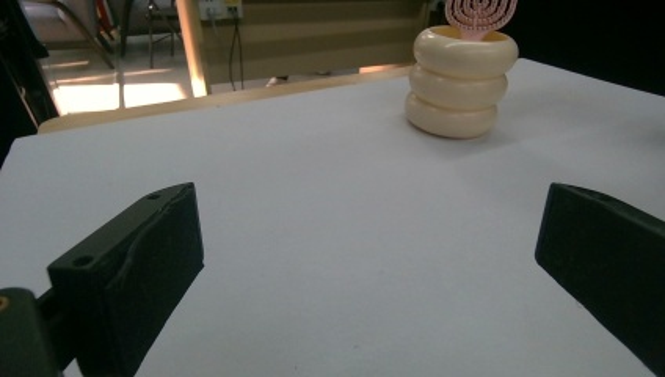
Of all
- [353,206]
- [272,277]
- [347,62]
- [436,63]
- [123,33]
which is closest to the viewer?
[272,277]

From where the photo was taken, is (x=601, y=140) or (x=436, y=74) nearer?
(x=436, y=74)

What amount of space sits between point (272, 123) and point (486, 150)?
23.5cm

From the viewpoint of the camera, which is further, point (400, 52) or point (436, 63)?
point (400, 52)

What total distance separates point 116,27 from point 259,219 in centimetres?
358.4

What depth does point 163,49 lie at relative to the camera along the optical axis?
313.4cm

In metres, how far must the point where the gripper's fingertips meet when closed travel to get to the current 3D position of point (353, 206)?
0.158

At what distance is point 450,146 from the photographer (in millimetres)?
357

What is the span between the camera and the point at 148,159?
1.032ft

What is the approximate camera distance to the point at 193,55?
1.572 m

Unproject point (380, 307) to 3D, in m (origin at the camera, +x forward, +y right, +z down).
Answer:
(0.194, 0.027, 0.067)

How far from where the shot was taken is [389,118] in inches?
16.11

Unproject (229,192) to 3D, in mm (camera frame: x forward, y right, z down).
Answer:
(278, -84, 3)

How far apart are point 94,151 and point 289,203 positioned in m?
0.207

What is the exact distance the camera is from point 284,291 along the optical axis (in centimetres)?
20.1

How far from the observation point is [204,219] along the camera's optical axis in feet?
0.820

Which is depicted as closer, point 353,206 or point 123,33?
point 353,206

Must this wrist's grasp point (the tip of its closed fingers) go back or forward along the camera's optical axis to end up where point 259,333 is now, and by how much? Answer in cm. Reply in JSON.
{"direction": "forward", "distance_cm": 6.7}

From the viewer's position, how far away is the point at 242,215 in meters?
0.255

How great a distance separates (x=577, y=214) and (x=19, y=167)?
40.0cm

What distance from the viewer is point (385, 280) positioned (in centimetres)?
21.0

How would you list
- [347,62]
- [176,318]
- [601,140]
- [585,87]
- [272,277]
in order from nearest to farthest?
1. [176,318]
2. [272,277]
3. [601,140]
4. [585,87]
5. [347,62]

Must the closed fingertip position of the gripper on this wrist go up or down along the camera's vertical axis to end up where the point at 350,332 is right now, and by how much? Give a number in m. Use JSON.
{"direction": "down", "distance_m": 0.074}

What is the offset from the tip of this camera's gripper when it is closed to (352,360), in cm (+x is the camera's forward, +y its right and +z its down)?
(5.7, 0.0, 8.3)

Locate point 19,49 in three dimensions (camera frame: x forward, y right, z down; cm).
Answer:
(110.3, -101.9, -45.3)

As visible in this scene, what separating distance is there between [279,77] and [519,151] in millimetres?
1439

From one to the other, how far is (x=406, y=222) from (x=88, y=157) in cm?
29.4
